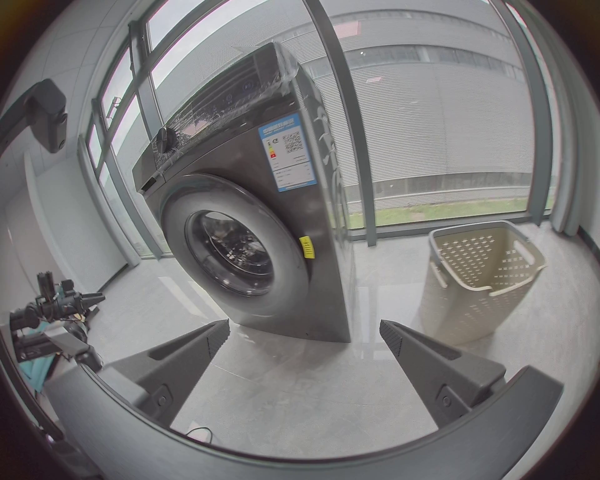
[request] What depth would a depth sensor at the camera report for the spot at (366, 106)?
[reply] 65.0cm
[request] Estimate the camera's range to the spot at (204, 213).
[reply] 37.7cm
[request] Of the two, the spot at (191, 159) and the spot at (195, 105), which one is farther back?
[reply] The spot at (191, 159)
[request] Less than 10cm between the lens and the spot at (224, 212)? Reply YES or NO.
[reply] NO
